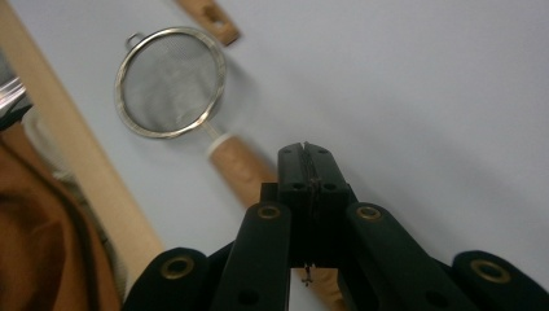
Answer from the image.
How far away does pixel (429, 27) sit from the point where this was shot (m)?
Estimated at 0.183 meters.

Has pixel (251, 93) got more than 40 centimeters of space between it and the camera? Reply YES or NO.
NO

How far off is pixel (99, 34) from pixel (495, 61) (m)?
It comes to 0.284 meters.

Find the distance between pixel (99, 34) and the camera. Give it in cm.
The camera is 22.7 centimeters from pixel (99, 34).

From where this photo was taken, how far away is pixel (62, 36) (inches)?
It's roughly 9.1 inches from the lens.

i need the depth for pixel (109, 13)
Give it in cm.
Roughly 23.4 centimeters.

